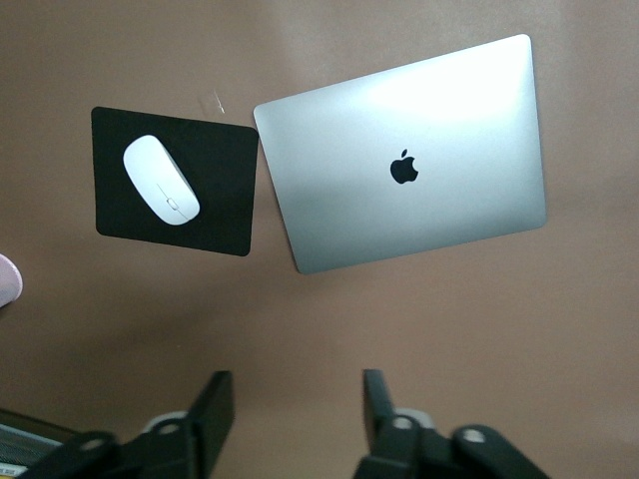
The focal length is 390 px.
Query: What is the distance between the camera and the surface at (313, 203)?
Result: 46.7 cm
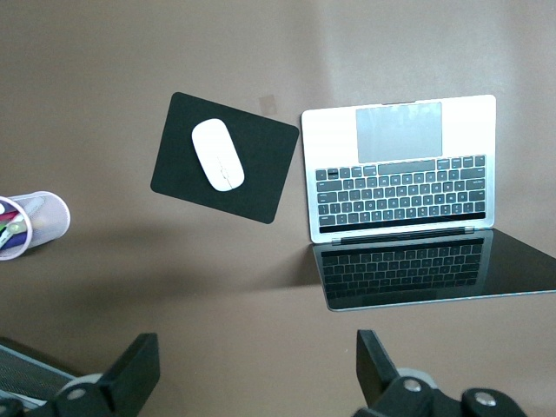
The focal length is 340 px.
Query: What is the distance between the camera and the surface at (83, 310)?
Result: 57.9 cm
